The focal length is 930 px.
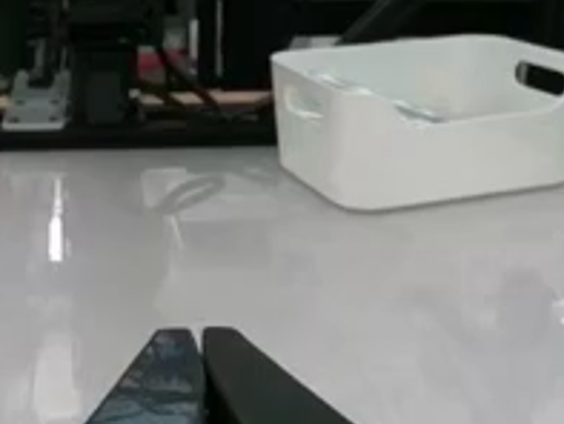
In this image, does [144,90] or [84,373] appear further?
[144,90]

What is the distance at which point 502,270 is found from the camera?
0.576 m

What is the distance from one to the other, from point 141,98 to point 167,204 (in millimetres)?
169

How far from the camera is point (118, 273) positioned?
0.543 meters

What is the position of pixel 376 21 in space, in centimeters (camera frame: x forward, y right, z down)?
(78.5, 7.2, -15.5)

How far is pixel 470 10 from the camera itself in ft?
2.878

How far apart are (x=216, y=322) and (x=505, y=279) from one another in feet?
0.579

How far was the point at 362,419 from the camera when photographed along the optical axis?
1.394 feet

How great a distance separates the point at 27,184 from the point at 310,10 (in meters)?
0.515

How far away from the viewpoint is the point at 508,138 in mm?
662

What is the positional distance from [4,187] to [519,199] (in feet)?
1.191

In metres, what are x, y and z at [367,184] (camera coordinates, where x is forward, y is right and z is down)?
(0.635, 0.053, -0.018)

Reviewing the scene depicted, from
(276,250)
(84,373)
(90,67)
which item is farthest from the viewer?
(90,67)

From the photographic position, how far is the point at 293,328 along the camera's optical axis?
1.636 ft

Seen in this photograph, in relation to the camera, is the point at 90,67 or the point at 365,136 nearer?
the point at 365,136

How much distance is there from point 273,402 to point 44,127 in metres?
0.681

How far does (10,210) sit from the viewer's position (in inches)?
24.33

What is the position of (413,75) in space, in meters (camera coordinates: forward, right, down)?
(0.762, 0.098, -0.107)

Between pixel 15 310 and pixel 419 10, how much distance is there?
1.474 feet

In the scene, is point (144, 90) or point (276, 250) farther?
point (144, 90)

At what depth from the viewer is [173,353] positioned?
9.8 cm

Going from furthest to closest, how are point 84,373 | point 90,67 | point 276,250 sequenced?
1. point 90,67
2. point 276,250
3. point 84,373

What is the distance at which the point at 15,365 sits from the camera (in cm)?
44.7
